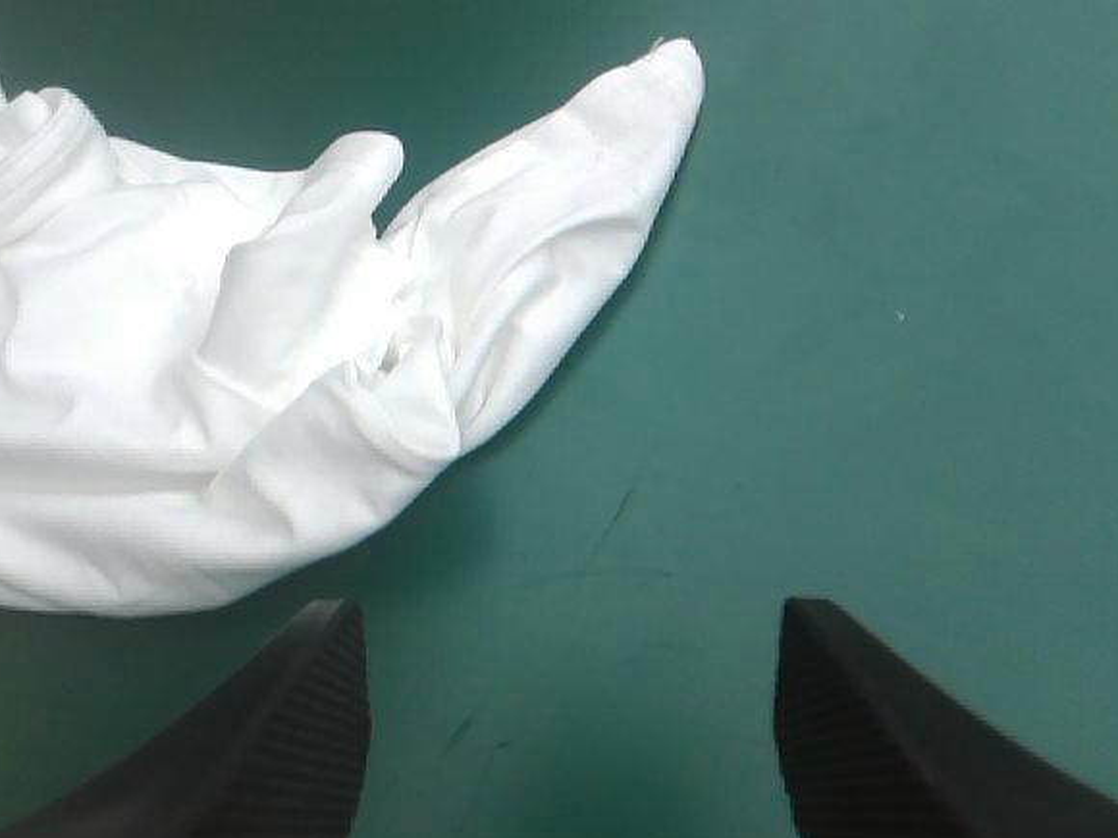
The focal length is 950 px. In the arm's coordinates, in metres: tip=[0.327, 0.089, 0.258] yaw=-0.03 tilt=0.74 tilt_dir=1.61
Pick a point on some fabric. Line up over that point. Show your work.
Fabric: pixel (205, 380)
Spot straight below the gripper: (590, 740)
Gap right in the picture ≈ -0.111 m
Gap up in the picture ≈ 0.095 m
Picture right, in the arm's axes = (cos(yaw), sin(yaw)) = (cos(-0.03), sin(-0.03)) = (1.000, -0.030)
Picture up, in the arm's axes = (-sin(yaw), cos(yaw)) = (0.030, 1.000)
Move = gap right * picture right + gap up * picture up = -0.111 * (1.000, -0.030) + 0.095 * (0.030, 1.000) = (-0.108, 0.098) m
Goal = tip + move = (0.327, 0.089) + (-0.108, 0.098) = (0.219, 0.187) m
Length of the move = sqrt((-0.108)^2 + 0.098^2) = 0.146 m
Lined up before the move (within 0.02 m)? 0.146 >= 0.02, so no
